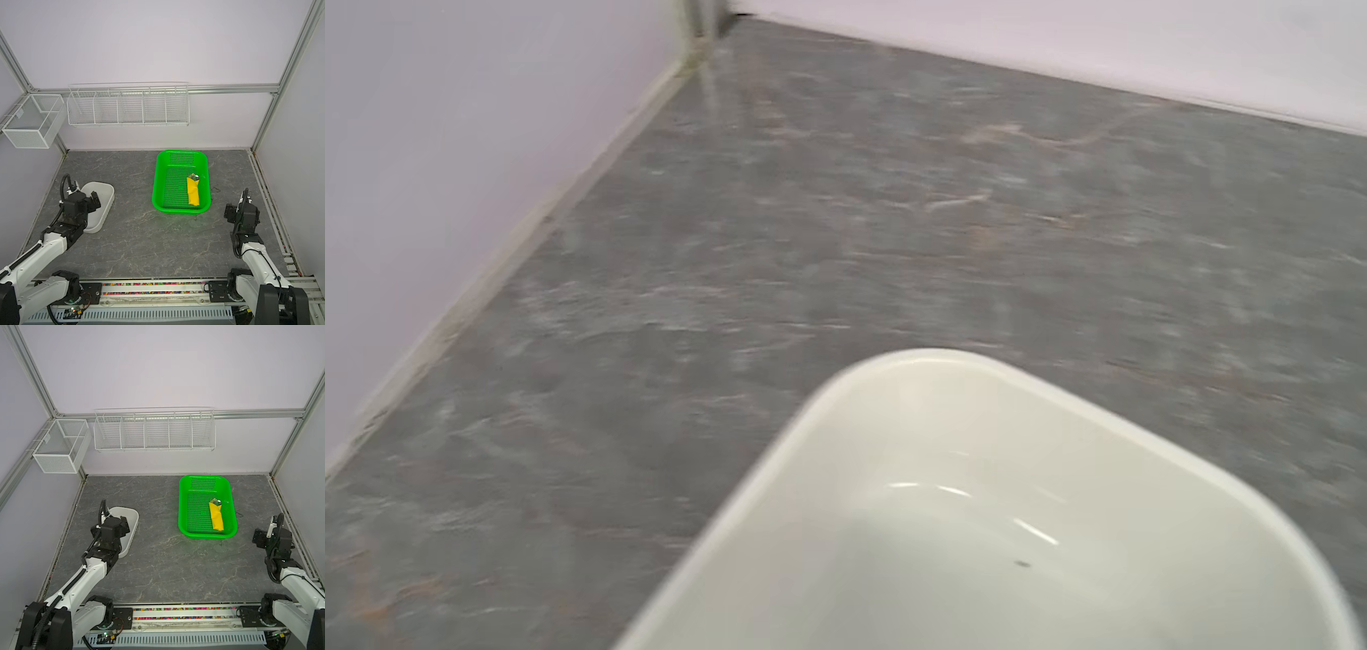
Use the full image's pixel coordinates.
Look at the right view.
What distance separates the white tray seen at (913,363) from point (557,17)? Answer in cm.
31.8 cm

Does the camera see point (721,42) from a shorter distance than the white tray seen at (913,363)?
No

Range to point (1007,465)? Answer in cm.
24.5 cm from the camera.

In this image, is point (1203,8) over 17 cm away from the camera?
Yes

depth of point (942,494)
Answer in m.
0.264 m, roughly.

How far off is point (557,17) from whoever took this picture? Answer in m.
0.411 m or so.

